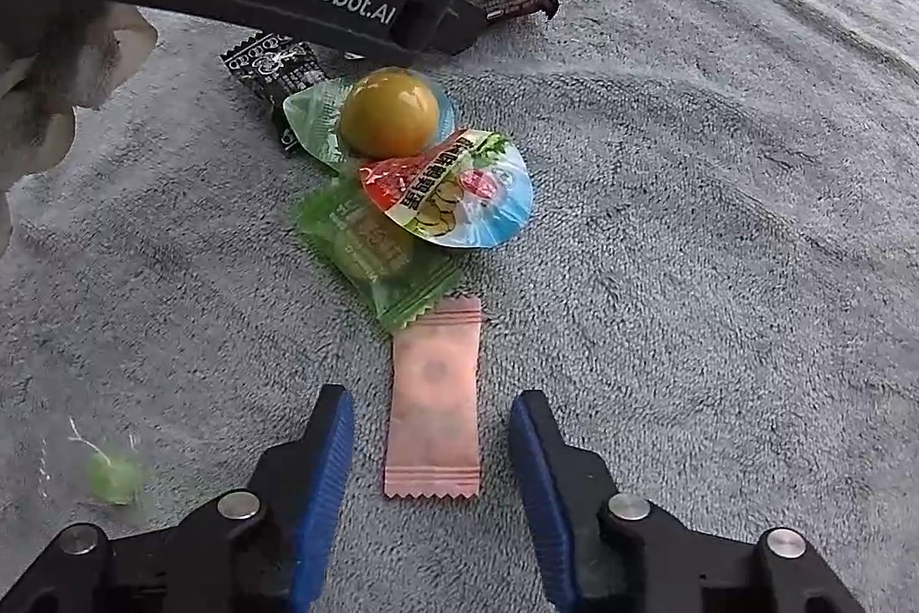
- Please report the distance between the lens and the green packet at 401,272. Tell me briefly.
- It's about 13.9 cm away.
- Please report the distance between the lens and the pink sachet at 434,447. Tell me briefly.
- It's about 12.1 cm away.
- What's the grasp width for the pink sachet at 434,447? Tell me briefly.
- Around 2.0 cm, I'd say.
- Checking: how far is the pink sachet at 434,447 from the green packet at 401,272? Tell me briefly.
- approx 4.5 cm
